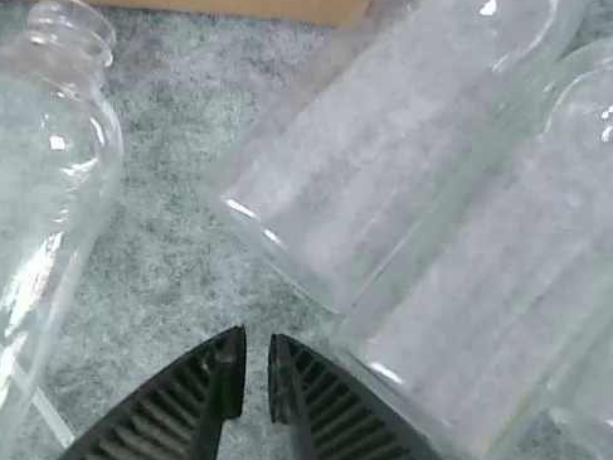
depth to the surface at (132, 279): 14.2 centimeters.
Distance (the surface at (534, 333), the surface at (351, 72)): 8.1 centimeters.
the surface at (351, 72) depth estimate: 15.2 centimeters.
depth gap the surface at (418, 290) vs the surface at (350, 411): 3.7 centimeters.
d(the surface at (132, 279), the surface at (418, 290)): 7.1 centimeters.
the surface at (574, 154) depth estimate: 14.6 centimeters.
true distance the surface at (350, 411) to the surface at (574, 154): 9.1 centimeters.
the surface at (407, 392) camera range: 13.5 centimeters.
